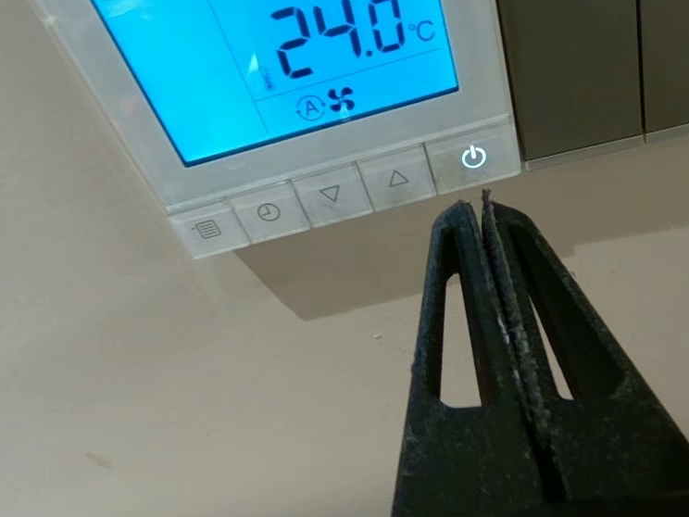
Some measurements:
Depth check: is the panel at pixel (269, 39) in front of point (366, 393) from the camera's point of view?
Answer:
Yes.
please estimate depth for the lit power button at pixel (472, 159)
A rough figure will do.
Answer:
133 mm.
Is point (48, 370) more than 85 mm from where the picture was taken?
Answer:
Yes.
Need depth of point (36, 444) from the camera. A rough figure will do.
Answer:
227 mm.
